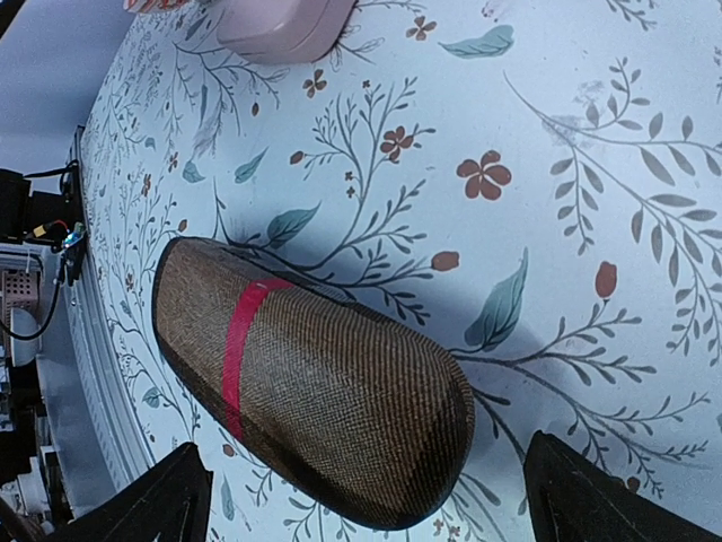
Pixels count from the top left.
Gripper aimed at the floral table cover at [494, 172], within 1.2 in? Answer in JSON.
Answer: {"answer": false}
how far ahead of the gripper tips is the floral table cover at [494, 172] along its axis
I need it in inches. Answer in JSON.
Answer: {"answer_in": 2.0}
